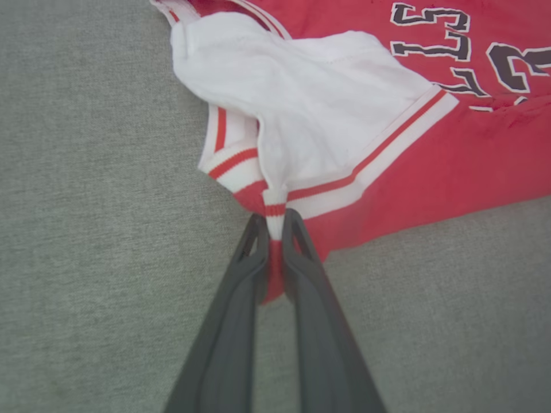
If I drew a straight line from the spot at (x=440, y=245) to the spot at (x=114, y=241), how long would it be in millimetres?
175 mm.
Estimate the camera's range to the spot at (x=114, y=241). Use millimetres.
143 mm.
Straight-line distance, the spot at (x=388, y=232) to the spot at (x=165, y=141) in millimetres?
133 mm.
Taking depth into account, what's the distance between the spot at (x=23, y=134) and the spot at (x=491, y=277) in millimetres?
275 mm.
If I'm looking through this camera, how far away is the spot at (x=23, y=134) in millimetres?
152 mm.
